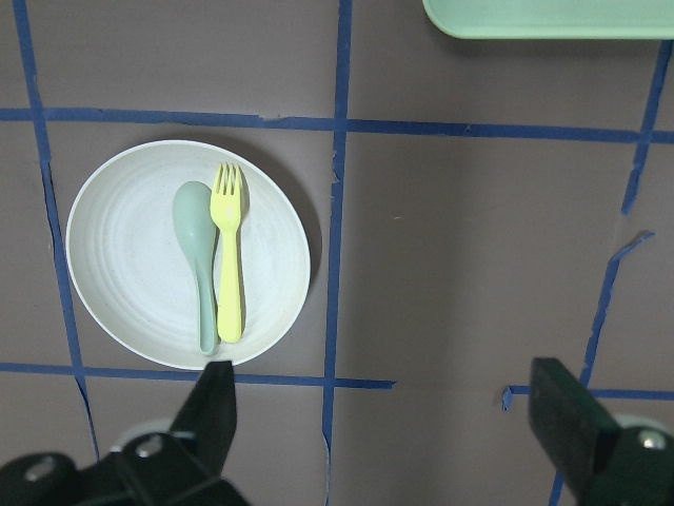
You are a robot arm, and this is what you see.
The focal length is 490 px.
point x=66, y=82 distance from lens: 38 cm
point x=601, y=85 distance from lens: 37 cm
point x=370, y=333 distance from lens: 44 cm
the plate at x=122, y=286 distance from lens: 42 cm
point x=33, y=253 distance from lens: 43 cm
